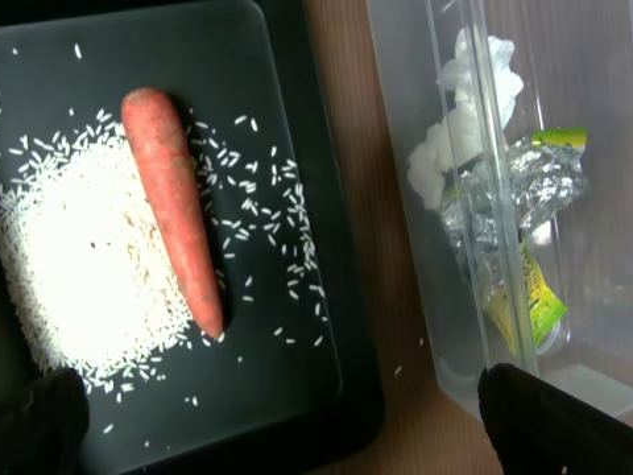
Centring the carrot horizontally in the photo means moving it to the right.
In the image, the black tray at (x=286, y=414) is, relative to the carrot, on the right.
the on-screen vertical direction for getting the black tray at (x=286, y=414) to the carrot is up
